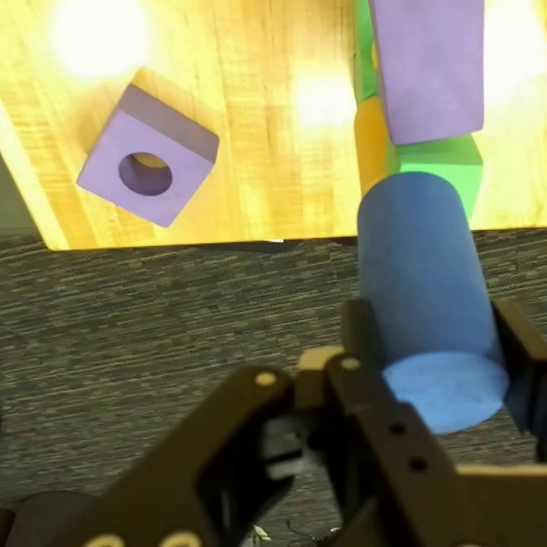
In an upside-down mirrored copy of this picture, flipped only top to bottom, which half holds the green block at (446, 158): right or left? right
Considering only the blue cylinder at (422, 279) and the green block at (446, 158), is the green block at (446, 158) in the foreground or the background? the background
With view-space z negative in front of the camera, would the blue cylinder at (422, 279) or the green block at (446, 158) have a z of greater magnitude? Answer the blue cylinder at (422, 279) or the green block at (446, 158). the green block
